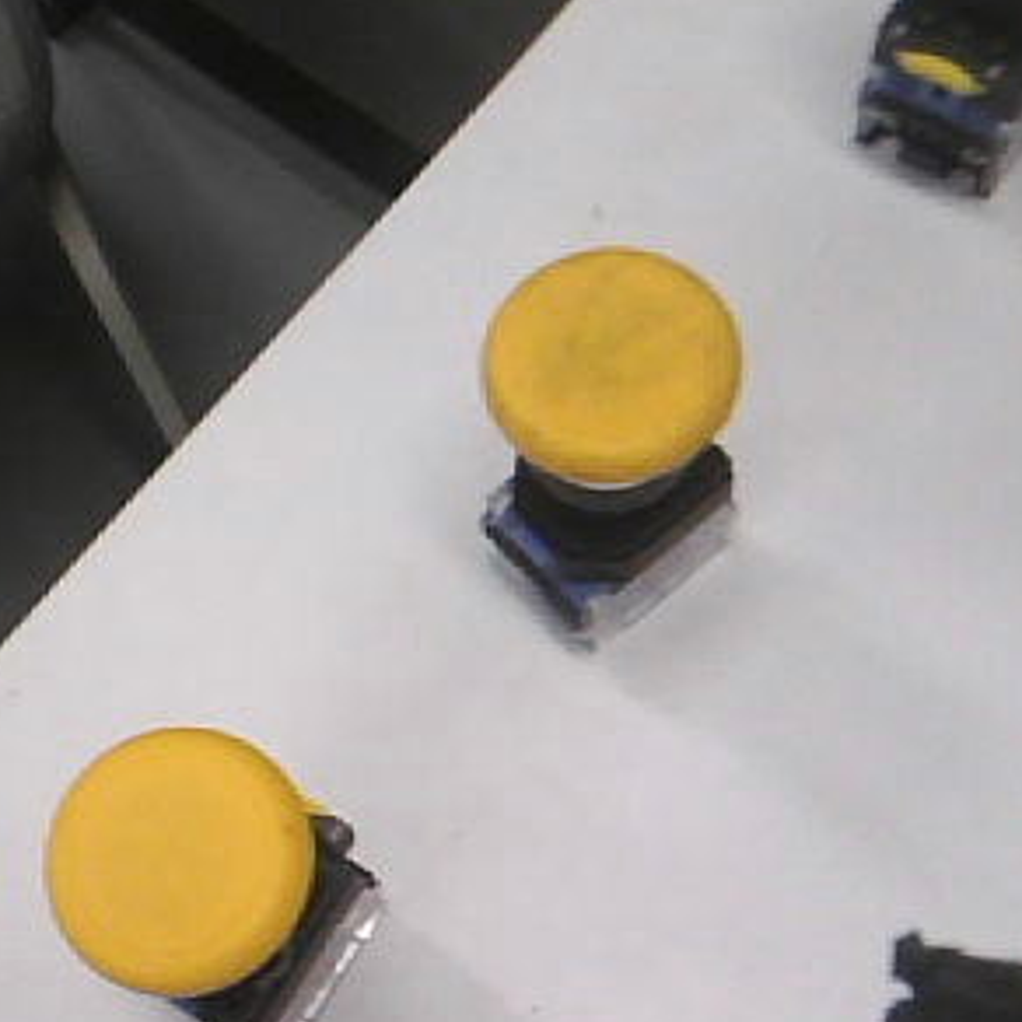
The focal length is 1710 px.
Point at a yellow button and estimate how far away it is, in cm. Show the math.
Position in the image: (610, 351)
Opposite edges: (484, 367), (740, 367)
Apparent span = 740 − 484 = 256 px
Actual span ≈ 3.7 cm
Depth = focal length × actual span ÷ apparent span = 1710 × 3.7 ÷ 256 = 24.7 cm
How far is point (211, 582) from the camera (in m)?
0.334
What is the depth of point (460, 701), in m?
0.319
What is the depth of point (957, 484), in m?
0.318
